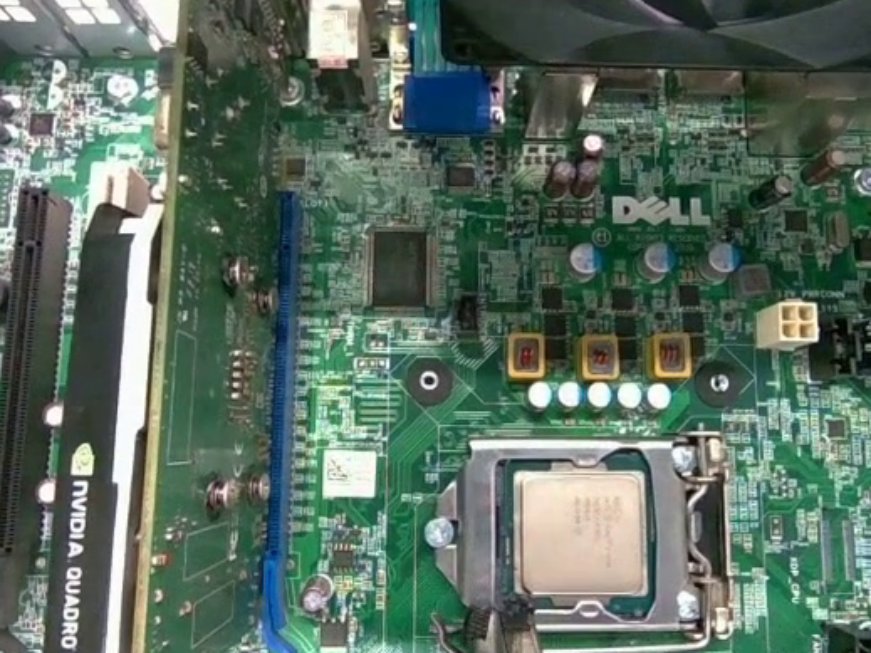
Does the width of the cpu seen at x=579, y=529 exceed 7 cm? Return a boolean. false
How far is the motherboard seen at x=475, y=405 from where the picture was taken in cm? ~17.1 cm
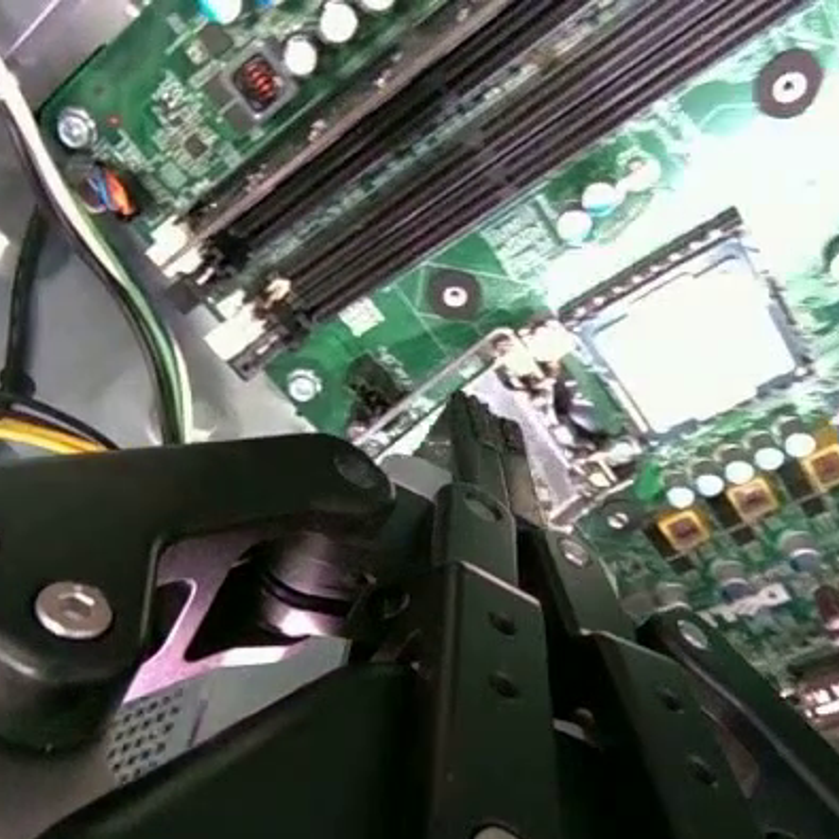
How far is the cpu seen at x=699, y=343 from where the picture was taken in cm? ~18.1 cm
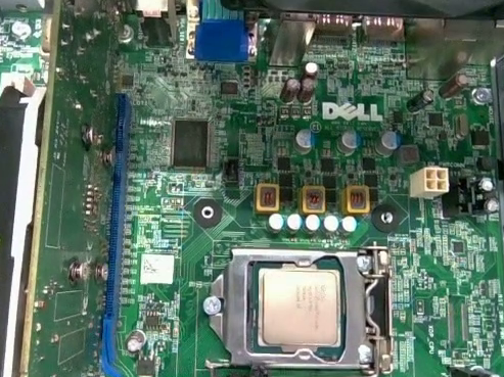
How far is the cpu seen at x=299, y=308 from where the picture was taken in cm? ~15.9 cm
